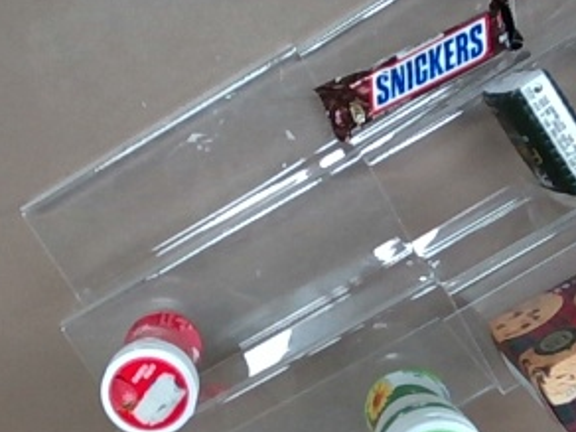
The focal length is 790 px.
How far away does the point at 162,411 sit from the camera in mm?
403

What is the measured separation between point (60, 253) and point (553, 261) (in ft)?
1.189

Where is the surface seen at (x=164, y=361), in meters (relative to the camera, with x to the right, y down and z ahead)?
(-0.063, 0.075, 0.397)

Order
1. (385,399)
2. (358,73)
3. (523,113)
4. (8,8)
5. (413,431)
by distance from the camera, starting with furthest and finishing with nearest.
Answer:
(8,8) → (358,73) → (523,113) → (385,399) → (413,431)

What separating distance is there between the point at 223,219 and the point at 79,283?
0.117 meters

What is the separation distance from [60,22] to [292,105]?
0.171 meters

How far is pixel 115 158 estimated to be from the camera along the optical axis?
563 mm

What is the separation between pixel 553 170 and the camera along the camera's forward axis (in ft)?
1.503

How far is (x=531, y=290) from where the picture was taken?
577 mm

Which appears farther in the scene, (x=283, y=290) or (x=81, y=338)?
(x=283, y=290)

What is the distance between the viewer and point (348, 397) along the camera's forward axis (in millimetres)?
471

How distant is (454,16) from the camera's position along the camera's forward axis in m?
0.559

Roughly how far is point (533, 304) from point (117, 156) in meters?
0.301

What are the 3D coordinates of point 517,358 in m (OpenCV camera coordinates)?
(0.125, 0.077, 0.423)

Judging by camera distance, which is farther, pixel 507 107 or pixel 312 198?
pixel 312 198

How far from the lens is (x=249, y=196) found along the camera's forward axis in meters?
0.567

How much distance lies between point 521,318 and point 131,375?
9.11 inches

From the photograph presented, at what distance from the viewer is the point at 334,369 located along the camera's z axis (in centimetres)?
51.5

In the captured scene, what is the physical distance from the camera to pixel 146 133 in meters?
0.563

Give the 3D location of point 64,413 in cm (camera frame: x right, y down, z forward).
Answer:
(-17.4, 15.3, 59.5)

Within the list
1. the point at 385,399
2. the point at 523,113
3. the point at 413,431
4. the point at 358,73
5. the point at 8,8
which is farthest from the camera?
the point at 8,8

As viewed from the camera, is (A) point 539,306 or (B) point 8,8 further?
(B) point 8,8

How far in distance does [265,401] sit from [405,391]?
163 mm
